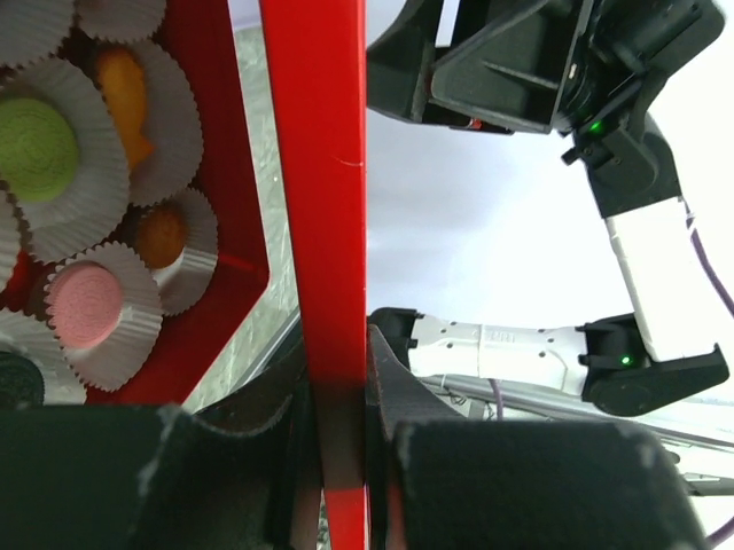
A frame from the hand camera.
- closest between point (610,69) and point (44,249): point (44,249)
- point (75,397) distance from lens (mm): 217
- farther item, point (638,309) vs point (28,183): point (638,309)
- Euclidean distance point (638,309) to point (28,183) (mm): 467
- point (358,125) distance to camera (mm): 63
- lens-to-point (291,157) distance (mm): 66
